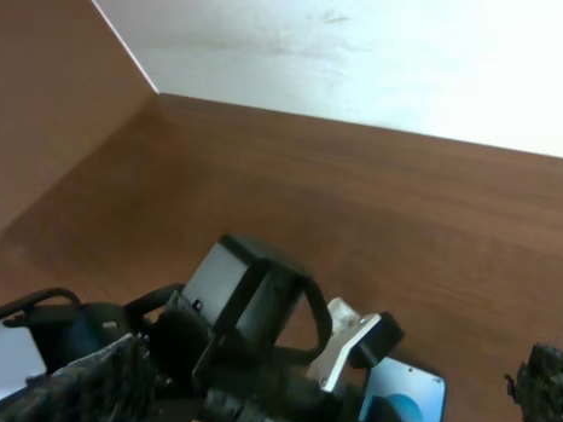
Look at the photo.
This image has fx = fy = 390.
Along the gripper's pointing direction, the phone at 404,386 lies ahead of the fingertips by 19.6 centimetres.
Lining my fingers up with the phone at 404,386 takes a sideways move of 5.9 centimetres to the right.
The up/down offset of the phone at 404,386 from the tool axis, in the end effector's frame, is 22.6 centimetres down.
